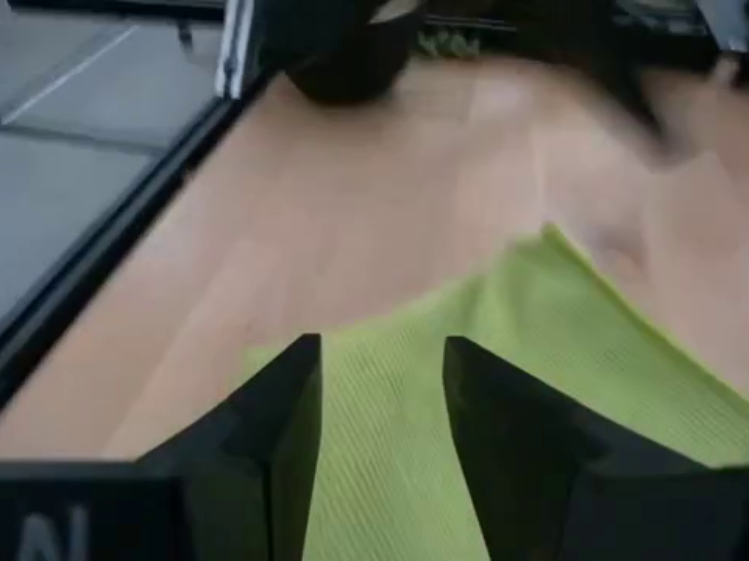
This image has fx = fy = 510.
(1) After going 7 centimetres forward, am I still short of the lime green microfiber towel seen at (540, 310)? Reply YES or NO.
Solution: YES
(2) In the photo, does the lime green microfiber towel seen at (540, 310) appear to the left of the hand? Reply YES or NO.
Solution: NO
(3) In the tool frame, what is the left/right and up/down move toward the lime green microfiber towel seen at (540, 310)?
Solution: right by 7.3 centimetres, down by 2.9 centimetres
